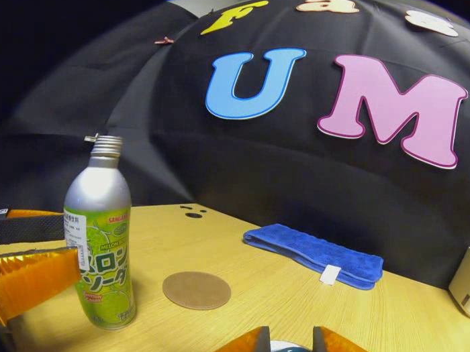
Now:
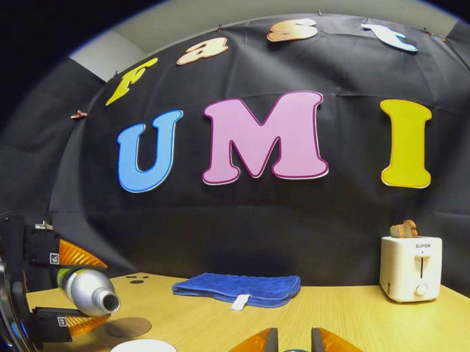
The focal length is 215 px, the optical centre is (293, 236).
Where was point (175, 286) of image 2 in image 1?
[248, 234]
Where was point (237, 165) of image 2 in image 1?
[363, 123]
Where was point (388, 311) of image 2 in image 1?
[457, 321]
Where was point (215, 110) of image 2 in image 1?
[349, 62]
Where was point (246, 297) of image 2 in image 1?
[337, 270]
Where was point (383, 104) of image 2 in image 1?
out of view
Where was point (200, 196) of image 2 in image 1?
[307, 141]
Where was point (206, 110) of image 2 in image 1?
[337, 59]
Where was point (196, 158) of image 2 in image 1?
[313, 101]
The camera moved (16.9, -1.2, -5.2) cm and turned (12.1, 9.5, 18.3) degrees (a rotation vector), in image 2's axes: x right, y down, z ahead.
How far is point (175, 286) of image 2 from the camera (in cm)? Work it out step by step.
Same point in image 1: (248, 234)
Lens distortion: too large to triangulate
Depth ≈ 55.3 cm
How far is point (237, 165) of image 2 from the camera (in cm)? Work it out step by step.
Same point in image 1: (363, 123)
Lens distortion: too large to triangulate
Depth ≈ 59.2 cm
